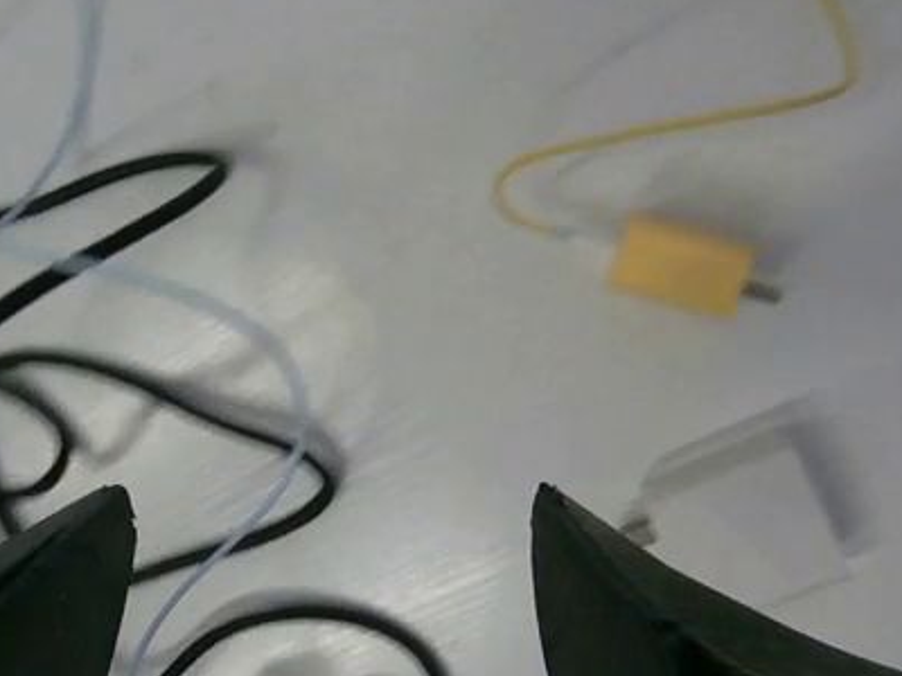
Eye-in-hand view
**Question:** To tow the plug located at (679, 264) closer to the centre of the photo, which side of it should the rope be tied to, left or right? Format: JSON
**Answer:** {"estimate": "left"}

**Question:** Would the plug be right of centre in a horizontally flipped copy of this image? Format: JSON
**Answer:** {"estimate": "no"}

